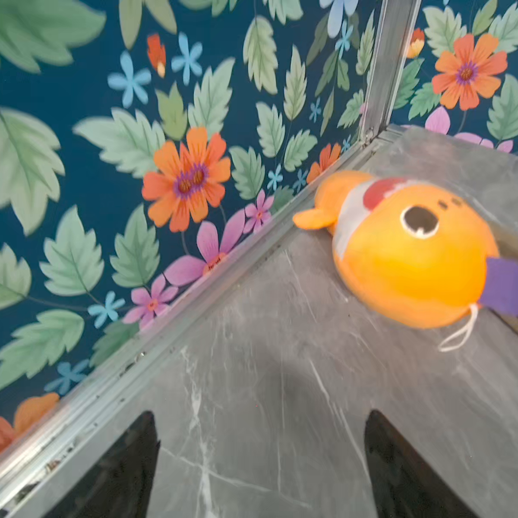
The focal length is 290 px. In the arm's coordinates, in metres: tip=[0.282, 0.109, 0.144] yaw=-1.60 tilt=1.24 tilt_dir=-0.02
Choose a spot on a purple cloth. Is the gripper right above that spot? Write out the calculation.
Purple cloth: pixel (508, 295)
Where the gripper would land: (272, 491)
Gap right in the image: about 0.151 m
Gap up in the image: about 0.080 m
Image right, in the arm's axes = (cos(yaw), sin(yaw)) = (cos(-1.60), sin(-1.60)) = (-0.029, -1.000)
Image up, in the arm's axes = (-sin(yaw), cos(yaw)) = (1.000, -0.029)
Move = gap right * image right + gap up * image up = 0.151 * (-0.029, -1.000) + 0.080 * (1.000, -0.029) = (0.076, -0.153) m
Goal = tip + move = (0.282, 0.109) + (0.076, -0.153) = (0.358, -0.044) m
Distance to move = sqrt(0.076^2 + (-0.153)^2) = 0.171 m
Lined up (within 0.02 m)? 0.171 >= 0.02, so no
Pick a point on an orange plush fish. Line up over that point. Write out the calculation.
Orange plush fish: pixel (421, 265)
Where the gripper would land: (272, 491)
Gap right in the image: about 0.101 m
Gap up in the image: about 0.099 m
Image right, in the arm's axes = (cos(yaw), sin(yaw)) = (cos(-1.60), sin(-1.60)) = (-0.029, -1.000)
Image up, in the arm's axes = (-sin(yaw), cos(yaw)) = (1.000, -0.029)
Move = gap right * image right + gap up * image up = 0.101 * (-0.029, -1.000) + 0.099 * (1.000, -0.029) = (0.096, -0.104) m
Goal = tip + move = (0.282, 0.109) + (0.096, -0.104) = (0.378, 0.005) m
Distance to move = sqrt(0.096^2 + (-0.104)^2) = 0.142 m
Lined up before the move (within 0.02 m)? 0.142 >= 0.02, so no
